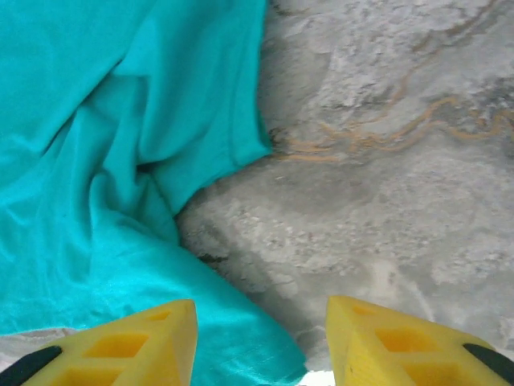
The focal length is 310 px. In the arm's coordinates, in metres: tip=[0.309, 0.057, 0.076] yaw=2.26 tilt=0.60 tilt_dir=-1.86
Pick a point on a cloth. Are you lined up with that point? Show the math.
Cloth: pixel (129, 110)
Where the gripper would land, going straight down: (307, 271)
Offset right in the picture ≈ -0.095 m
Offset up in the picture ≈ 0.087 m
Picture right, in the arm's axes = (cos(yaw), sin(yaw)) = (cos(2.26), sin(2.26)) = (-0.636, 0.772)
Picture up, in the arm's axes = (-sin(yaw), cos(yaw)) = (-0.772, -0.636)
Move = offset right × picture right + offset up × picture up = -0.095 × (-0.636, 0.772) + 0.087 × (-0.772, -0.636) = (-0.007, -0.129) m
Target = tip + move = (0.309, 0.057) + (-0.007, -0.129) = (0.302, -0.072) m
Length of the move = √((-0.007)² + (-0.129)²) = 0.129 m
Lined up (within 0.02 m)? 0.129 ≥ 0.02, so no
